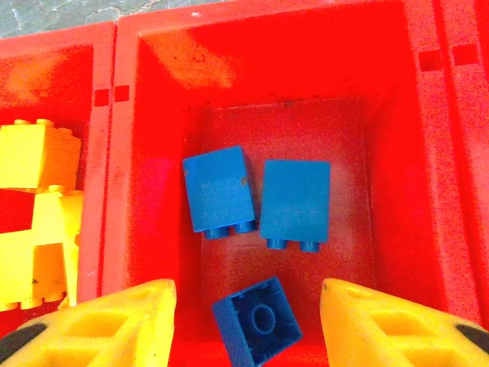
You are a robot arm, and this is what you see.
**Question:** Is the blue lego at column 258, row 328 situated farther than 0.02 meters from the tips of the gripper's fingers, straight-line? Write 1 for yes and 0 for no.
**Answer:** 1

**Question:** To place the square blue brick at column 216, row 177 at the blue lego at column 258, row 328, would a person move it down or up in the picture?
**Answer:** down

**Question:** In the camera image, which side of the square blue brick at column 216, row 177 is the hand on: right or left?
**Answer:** right

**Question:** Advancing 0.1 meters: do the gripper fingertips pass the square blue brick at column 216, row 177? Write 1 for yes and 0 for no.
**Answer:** 1

